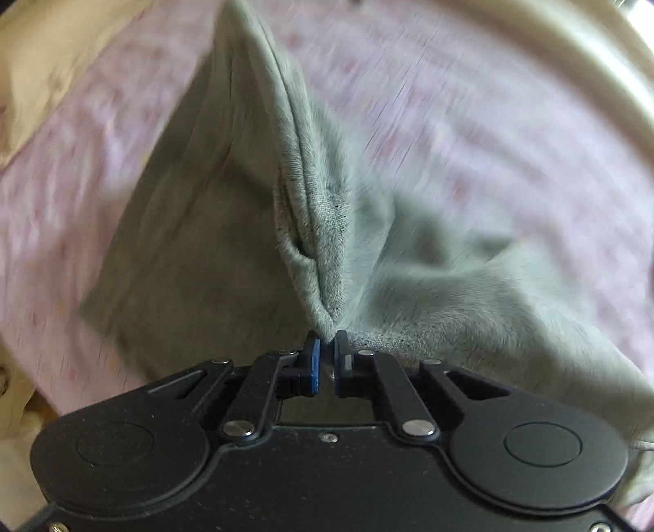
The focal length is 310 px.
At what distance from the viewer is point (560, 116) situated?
0.346 m

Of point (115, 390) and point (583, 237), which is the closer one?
point (115, 390)

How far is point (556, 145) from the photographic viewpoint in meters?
0.325

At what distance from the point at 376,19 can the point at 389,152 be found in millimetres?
267

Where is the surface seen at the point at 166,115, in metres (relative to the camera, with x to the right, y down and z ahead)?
(-0.178, -0.167, 0.270)

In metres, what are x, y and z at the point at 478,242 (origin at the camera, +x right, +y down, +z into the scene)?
(0.137, -0.024, 0.261)

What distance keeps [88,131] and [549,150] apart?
0.596 metres

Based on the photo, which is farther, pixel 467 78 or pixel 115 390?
pixel 467 78

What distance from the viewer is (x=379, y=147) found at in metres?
0.283

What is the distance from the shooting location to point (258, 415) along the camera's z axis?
64 mm

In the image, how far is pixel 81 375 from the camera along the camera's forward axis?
0.208 m

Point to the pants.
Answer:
[229, 213]

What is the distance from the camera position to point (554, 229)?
0.950 feet

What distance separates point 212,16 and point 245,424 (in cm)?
51.3

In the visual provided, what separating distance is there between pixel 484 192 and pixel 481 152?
0.054 metres

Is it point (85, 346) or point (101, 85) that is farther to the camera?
point (101, 85)

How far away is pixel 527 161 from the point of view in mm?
307

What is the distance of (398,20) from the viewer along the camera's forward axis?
35.0cm
